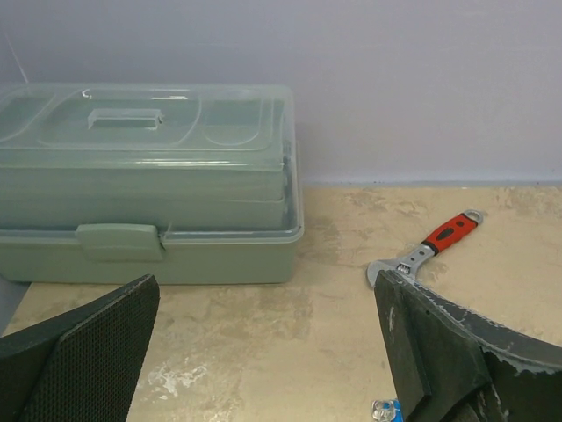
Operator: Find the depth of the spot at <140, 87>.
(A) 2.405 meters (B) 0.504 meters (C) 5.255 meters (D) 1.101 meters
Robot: B
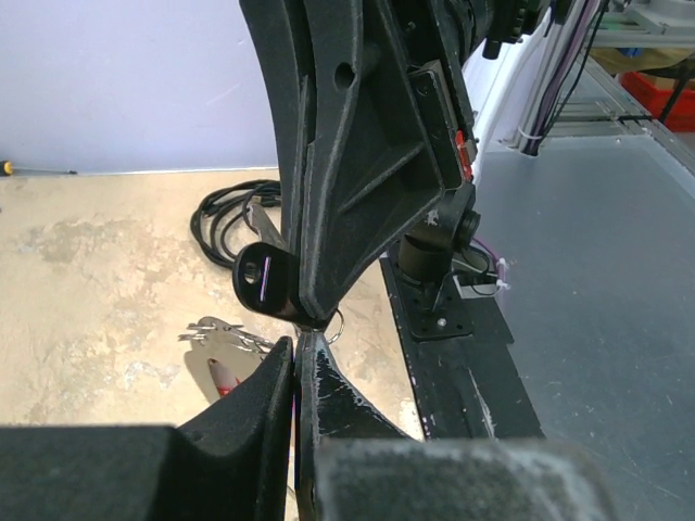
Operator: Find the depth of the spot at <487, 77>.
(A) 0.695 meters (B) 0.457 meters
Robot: B
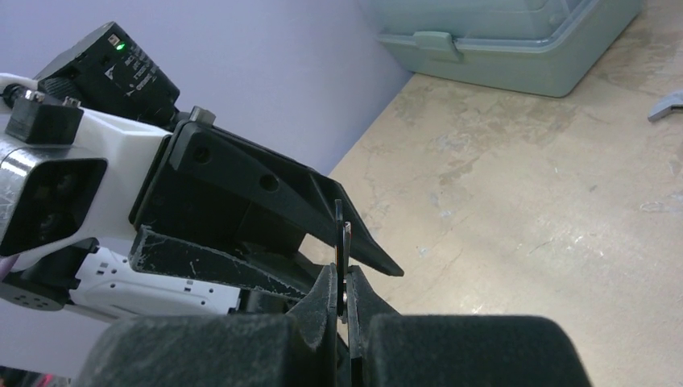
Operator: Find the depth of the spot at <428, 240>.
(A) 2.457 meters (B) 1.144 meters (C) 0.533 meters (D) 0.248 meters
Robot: C
